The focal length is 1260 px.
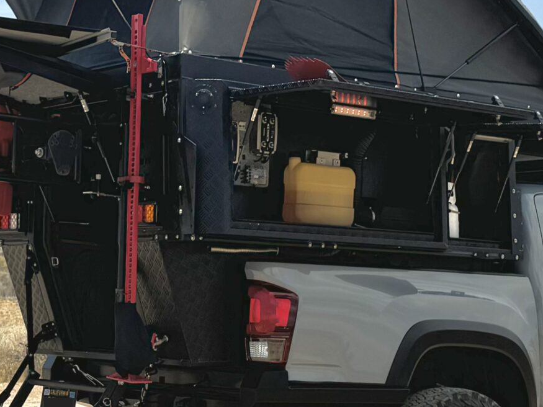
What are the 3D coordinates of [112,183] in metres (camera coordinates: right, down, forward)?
(-0.87, -0.11, 6.85)

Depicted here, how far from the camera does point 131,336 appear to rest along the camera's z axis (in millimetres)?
6368

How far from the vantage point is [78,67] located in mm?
6747

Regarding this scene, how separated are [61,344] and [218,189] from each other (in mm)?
1627

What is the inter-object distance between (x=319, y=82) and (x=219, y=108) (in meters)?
0.55

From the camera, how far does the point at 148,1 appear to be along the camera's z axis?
289 inches

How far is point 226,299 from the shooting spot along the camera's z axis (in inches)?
252

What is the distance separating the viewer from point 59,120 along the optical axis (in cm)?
679

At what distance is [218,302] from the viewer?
6390mm

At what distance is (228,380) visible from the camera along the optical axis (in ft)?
20.7

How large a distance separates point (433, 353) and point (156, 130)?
1.97 metres

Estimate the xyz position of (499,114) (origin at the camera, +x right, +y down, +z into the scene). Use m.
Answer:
(1.24, -0.49, 6.88)

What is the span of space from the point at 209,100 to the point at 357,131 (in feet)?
3.27

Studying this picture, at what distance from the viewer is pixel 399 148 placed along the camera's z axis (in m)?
7.05

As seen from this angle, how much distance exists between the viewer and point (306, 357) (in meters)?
6.34

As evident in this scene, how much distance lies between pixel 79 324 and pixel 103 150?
1.04 m

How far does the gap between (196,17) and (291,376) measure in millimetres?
2020

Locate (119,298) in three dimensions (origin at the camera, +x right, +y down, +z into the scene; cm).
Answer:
(-77, 47, 634)
